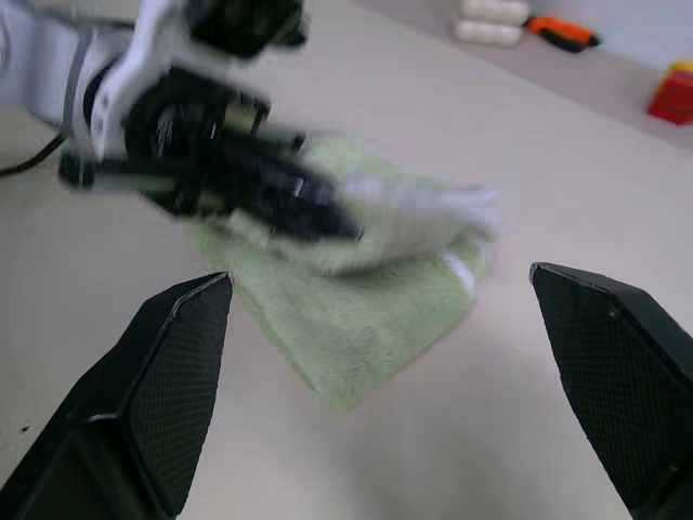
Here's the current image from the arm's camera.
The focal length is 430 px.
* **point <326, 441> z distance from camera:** 18.7 cm
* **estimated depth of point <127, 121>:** 17.0 cm
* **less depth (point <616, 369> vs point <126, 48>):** Point <616, 369>
